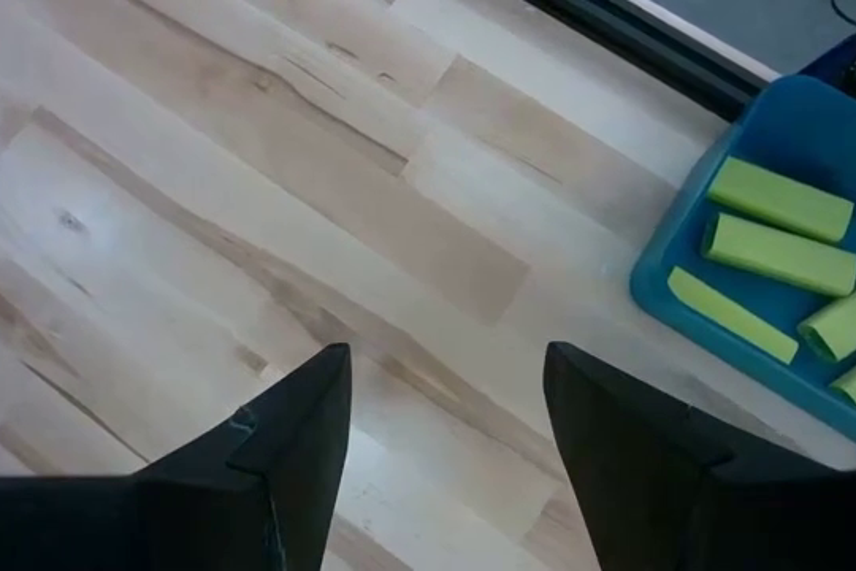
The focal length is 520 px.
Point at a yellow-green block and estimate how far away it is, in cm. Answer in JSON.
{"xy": [760, 192], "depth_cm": 28.3}
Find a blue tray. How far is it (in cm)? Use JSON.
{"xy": [806, 132], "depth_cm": 25.9}
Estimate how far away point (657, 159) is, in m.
0.30
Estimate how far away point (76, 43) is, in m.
0.34
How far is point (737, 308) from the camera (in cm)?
27.8
